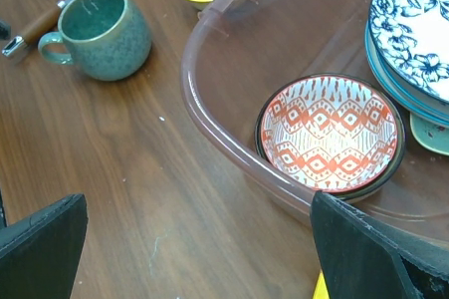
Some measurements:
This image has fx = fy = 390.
The photo places the glazed teal mug at a depth of 452 mm.
The glazed teal mug is approximately 119 mm in width.
A straight line from the small red patterned bowl at pixel x=329, y=131 to the glazed teal mug at pixel x=104, y=38 would be 272 mm long.
The distance between the lens and the small red patterned bowl is 396 mm.
